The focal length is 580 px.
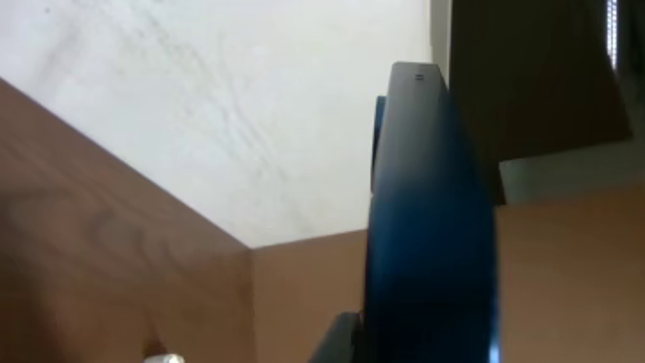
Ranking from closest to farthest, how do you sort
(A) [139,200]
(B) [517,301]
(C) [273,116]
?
(C) [273,116], (A) [139,200], (B) [517,301]

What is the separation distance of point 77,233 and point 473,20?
0.896 metres

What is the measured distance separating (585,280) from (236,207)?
606 mm

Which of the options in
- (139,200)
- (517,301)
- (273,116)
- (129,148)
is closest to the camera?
(273,116)

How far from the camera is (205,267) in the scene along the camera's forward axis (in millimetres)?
911

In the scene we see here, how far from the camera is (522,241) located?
3.347 ft

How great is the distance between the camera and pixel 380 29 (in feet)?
1.577

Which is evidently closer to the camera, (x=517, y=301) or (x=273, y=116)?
(x=273, y=116)

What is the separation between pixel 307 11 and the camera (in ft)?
1.473

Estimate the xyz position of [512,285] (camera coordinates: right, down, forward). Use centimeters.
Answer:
(33.7, 18.5, 100.3)

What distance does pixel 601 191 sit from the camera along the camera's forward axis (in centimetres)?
100.9

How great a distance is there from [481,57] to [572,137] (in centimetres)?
24.3

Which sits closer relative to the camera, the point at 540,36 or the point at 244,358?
the point at 244,358

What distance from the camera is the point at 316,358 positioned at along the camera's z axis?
7.8 centimetres

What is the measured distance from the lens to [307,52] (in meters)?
0.507

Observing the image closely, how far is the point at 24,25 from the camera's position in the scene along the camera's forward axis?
441mm

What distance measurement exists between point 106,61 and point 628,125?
93.5cm

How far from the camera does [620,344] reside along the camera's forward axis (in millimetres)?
931

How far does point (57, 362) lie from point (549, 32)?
101.6cm

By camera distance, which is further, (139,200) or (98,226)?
(139,200)

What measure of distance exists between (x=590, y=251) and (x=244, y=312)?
2.040 ft

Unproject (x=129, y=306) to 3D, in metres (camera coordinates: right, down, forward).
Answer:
(-0.202, 0.133, 0.662)

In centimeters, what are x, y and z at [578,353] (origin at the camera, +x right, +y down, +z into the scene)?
(43.1, 29.1, 94.5)
